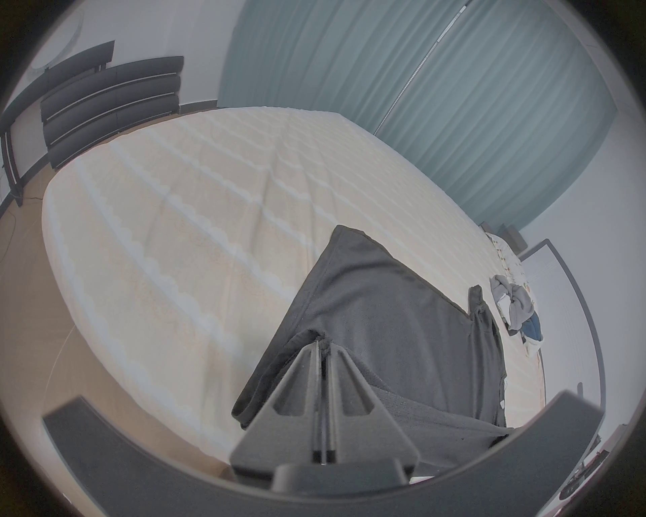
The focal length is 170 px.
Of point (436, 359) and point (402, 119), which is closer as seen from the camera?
point (436, 359)

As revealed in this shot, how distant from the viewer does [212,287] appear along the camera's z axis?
5.93 inches

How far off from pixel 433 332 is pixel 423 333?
0.105ft

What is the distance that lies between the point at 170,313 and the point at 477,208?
2.011 metres

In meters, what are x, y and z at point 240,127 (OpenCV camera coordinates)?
(-0.204, -0.327, 0.345)

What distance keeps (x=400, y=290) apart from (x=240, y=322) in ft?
0.733

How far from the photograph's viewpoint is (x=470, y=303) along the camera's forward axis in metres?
0.348

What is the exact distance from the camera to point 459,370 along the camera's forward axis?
22.2 centimetres

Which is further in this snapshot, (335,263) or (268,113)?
(268,113)

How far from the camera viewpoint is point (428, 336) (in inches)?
9.08

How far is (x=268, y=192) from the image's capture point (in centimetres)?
25.2

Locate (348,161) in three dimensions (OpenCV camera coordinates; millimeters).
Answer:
(77, -285, 469)

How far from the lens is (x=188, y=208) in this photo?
18.0 cm

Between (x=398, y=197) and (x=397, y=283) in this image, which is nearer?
(x=397, y=283)

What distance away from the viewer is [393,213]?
0.398 m

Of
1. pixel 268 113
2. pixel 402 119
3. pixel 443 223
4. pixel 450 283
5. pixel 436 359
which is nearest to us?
pixel 436 359

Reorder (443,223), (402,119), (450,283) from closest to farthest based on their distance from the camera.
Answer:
(450,283), (443,223), (402,119)

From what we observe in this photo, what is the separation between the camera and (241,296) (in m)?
0.159

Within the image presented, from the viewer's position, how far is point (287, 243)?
0.718 ft

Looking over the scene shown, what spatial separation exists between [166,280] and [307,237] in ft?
0.572

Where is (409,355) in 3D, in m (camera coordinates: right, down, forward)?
(0.115, 0.128, 0.198)

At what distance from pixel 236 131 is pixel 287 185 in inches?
8.96

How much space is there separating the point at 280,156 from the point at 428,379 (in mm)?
470
